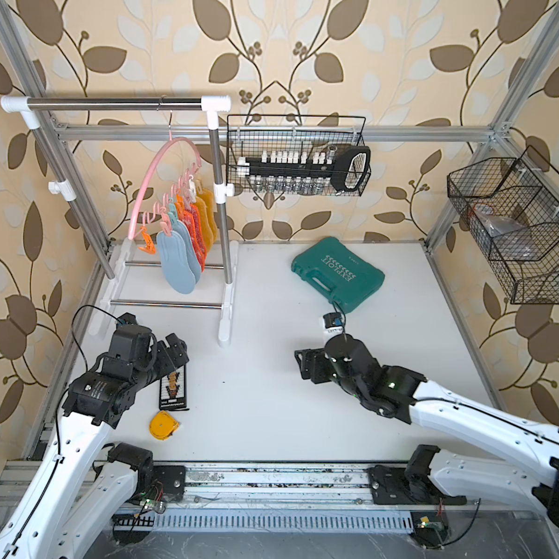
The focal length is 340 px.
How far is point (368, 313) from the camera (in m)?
1.04
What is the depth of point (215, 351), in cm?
102.0
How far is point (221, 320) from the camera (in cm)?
98.3
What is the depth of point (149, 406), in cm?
86.3
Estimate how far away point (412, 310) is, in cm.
104.5
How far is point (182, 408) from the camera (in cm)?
86.7
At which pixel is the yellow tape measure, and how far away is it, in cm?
(162, 426), 82.4 cm
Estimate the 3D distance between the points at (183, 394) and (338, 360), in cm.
44.9
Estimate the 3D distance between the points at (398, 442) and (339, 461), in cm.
15.5
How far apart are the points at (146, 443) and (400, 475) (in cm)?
58.9
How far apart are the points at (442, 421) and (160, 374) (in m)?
0.49
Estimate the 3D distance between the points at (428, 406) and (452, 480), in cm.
18.6
